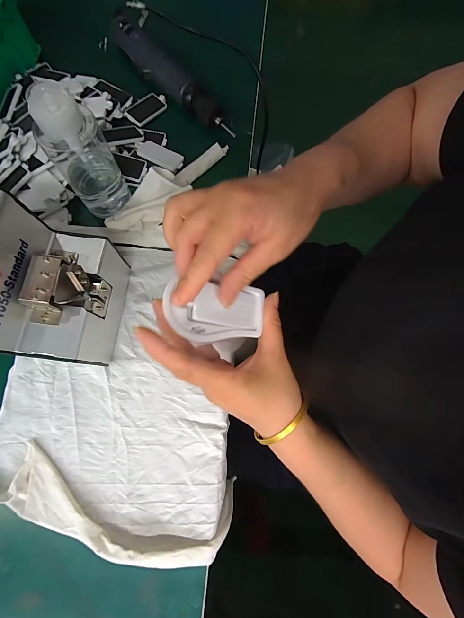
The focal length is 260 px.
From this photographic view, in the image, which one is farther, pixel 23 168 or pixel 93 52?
pixel 93 52

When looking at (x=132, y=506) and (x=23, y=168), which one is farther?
(x=23, y=168)

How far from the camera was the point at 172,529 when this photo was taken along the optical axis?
0.269 m

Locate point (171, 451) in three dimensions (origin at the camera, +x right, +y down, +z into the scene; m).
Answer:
(-0.068, 0.159, 0.288)

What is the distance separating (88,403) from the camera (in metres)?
0.295

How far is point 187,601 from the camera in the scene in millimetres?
338

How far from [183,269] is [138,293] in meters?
0.163

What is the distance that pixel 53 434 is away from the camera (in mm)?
285

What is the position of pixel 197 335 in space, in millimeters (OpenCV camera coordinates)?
(-29, 22, 217)

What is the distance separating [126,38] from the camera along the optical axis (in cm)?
39.0

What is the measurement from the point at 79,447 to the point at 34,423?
59mm

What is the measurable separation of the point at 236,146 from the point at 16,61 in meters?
0.348

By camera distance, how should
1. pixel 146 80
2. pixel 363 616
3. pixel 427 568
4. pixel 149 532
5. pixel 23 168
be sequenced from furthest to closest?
pixel 363 616 → pixel 146 80 → pixel 23 168 → pixel 149 532 → pixel 427 568

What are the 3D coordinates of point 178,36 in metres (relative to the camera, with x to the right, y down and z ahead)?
(-0.084, -0.424, 0.416)

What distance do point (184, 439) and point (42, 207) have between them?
0.341 m

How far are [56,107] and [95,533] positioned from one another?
1.336 ft

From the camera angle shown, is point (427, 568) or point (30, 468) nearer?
point (427, 568)

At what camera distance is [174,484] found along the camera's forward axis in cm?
28.0

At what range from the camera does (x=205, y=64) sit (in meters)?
0.413

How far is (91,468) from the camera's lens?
11.03 inches

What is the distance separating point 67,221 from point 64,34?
0.360m

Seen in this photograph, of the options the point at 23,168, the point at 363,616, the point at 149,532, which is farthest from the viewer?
the point at 363,616

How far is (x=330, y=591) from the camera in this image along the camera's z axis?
1.988 feet
